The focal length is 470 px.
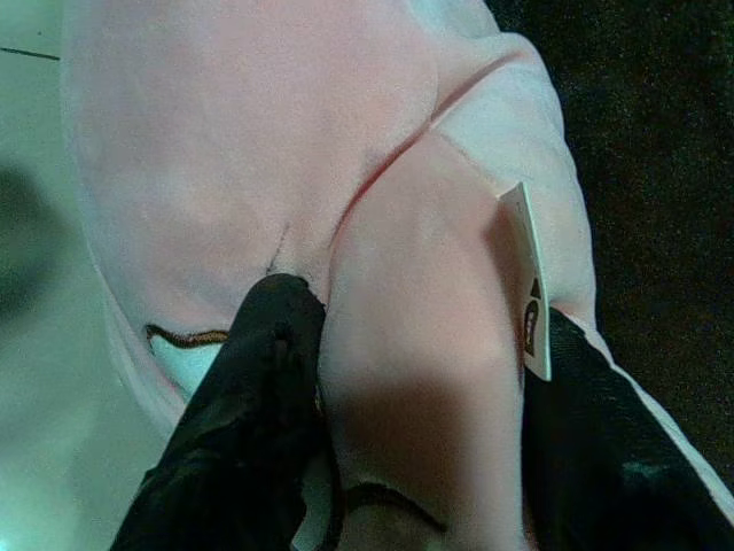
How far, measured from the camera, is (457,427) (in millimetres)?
64

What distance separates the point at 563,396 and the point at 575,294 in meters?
0.043

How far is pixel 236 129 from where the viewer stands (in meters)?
0.093

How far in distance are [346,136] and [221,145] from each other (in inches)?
1.00

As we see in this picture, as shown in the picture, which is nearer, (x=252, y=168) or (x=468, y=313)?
(x=468, y=313)

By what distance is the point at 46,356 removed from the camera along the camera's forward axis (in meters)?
0.354

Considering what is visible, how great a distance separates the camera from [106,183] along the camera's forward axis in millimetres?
104

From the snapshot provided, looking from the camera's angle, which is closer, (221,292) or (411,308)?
(411,308)

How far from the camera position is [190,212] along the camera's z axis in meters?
0.094

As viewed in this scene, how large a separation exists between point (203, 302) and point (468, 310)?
0.187 ft

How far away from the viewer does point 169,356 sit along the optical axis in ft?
0.322

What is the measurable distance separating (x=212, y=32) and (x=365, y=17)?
0.030m

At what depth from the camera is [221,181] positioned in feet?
0.308

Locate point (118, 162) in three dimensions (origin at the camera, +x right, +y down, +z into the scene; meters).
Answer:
(-0.055, -0.024, 0.102)

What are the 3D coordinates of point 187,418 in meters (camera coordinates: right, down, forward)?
(-0.025, 0.020, 0.063)

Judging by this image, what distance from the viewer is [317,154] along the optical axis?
0.302 ft

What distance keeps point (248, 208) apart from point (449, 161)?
41 millimetres

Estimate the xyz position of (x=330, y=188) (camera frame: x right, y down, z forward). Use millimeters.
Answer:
(-7, -16, 92)

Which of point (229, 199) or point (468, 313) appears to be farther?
point (229, 199)

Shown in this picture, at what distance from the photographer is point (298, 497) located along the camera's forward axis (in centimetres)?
6.7
